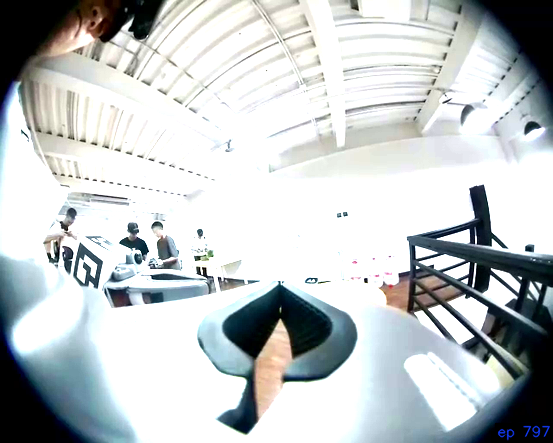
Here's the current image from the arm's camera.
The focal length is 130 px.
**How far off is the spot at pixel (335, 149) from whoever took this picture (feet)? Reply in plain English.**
7.3 feet.

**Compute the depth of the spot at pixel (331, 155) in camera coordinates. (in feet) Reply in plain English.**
Roughly 7.5 feet from the viewpoint.

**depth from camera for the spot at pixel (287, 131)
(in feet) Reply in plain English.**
Maybe 6.6 feet.

